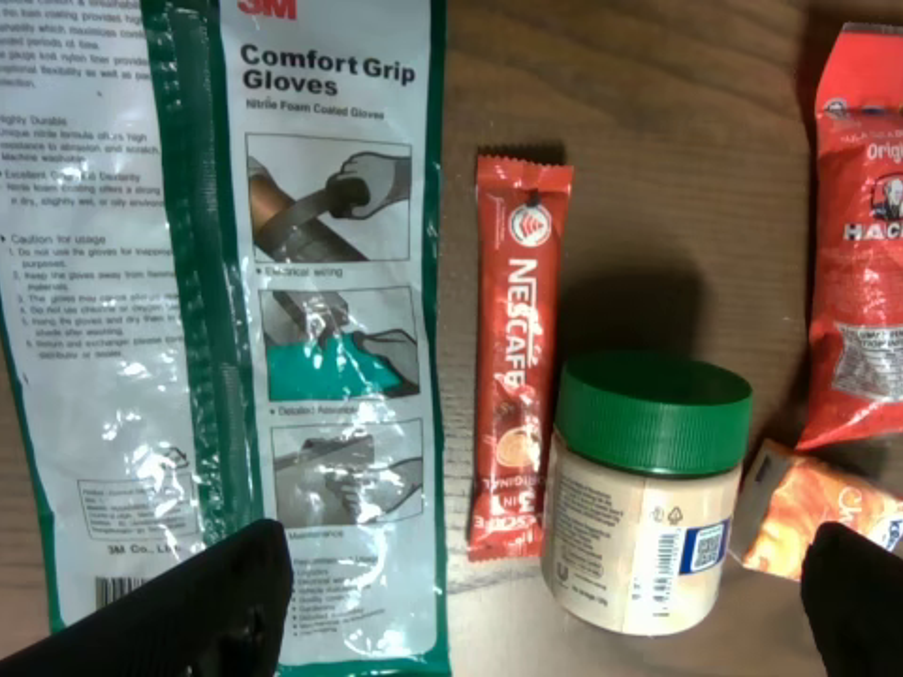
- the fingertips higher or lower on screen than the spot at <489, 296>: lower
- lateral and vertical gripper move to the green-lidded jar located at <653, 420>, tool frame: right: 3.4 centimetres; down: 3.0 centimetres
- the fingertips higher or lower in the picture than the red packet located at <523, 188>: lower
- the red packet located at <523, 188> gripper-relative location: left: 0.6 centimetres; up: 2.6 centimetres; forward: 14.0 centimetres
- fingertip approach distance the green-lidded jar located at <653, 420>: 8.3 centimetres
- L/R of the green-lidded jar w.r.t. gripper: right
